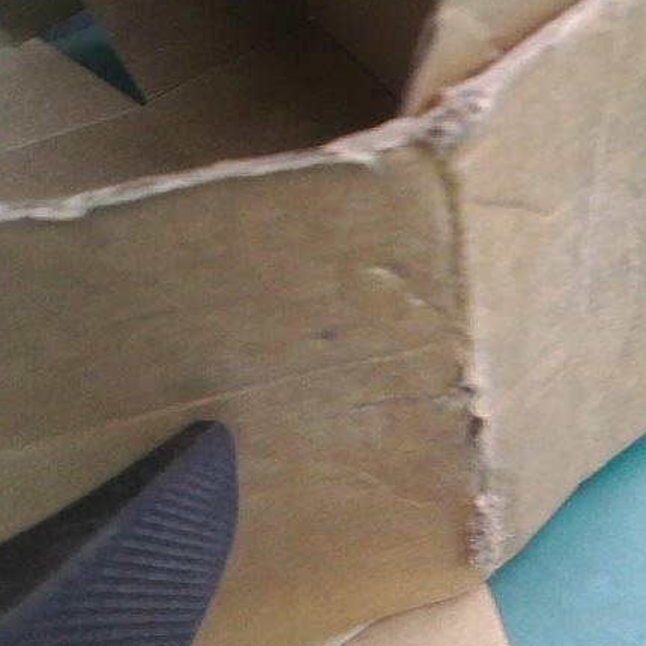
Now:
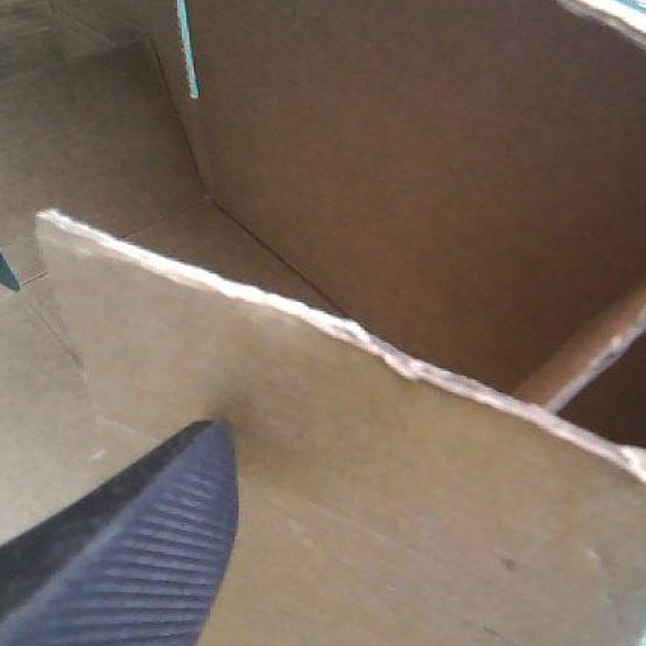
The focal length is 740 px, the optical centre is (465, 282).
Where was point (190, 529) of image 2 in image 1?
on the gripper
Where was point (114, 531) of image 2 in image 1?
on the gripper
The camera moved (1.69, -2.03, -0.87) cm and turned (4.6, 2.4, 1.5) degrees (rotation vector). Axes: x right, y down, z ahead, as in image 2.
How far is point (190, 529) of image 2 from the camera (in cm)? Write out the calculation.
Same point in image 1: it moves with the camera, so can't triangulate
Estimated depth ≈ 10.3 cm
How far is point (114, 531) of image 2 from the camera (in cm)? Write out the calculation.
Same point in image 1: it moves with the camera, so can't triangulate
Estimated depth ≈ 8.5 cm
